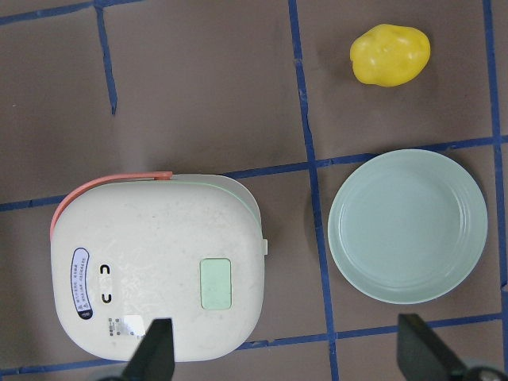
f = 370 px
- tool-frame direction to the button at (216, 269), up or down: Down
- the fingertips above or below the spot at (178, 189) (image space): Below
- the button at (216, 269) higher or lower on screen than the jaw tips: Higher
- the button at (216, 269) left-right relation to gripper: Left
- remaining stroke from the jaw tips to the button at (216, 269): 5.7 inches
